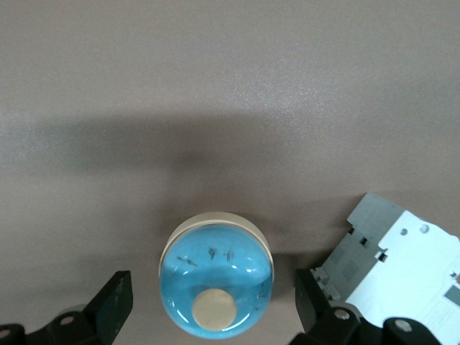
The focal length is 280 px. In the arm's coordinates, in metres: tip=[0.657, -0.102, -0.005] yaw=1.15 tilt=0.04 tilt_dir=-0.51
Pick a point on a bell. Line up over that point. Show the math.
Bell: at (216, 277)
Where the gripper would land: (213, 274)
Error right in the image ≈ 0.005 m
Error up in the image ≈ 0.019 m
Image right, in the arm's axes = (cos(yaw), sin(yaw)) = (cos(1.15), sin(1.15)) = (0.408, 0.913)
Image up, in the arm's axes = (-sin(yaw), cos(yaw)) = (-0.913, 0.408)
Move = error right × image right + error up × image up = 0.005 × (0.408, 0.913) + 0.019 × (-0.913, 0.408) = (-0.015, 0.012) m
New position = tip + move = (0.657, -0.102) + (-0.015, 0.012) = (0.642, -0.090) m
Distance to move = √((-0.015)² + 0.012²) = 0.019 m
Already lined up (within 0.02 m)? 0.019 < 0.02, so yes
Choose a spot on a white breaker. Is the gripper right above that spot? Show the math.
White breaker: at (402, 267)
Where the gripper would land: (213, 274)
Error right in the image ≈ 0.089 m
Error up in the image ≈ 0.021 m
Image right, in the arm's axes = (cos(yaw), sin(yaw)) = (cos(1.15), sin(1.15)) = (0.408, 0.913)
Image up, in the arm's axes = (-sin(yaw), cos(yaw)) = (-0.913, 0.408)
Move = error right × image right + error up × image up = 0.089 × (0.408, 0.913) + 0.021 × (-0.913, 0.408) = (0.017, 0.090) m
New position = tip + move = (0.657, -0.102) + (0.017, 0.090) = (0.674, -0.012) m
Distance to move = √(0.017² + 0.090²) = 0.092 m
Lined up (within 0.02 m)? 0.092 ≥ 0.02, so no
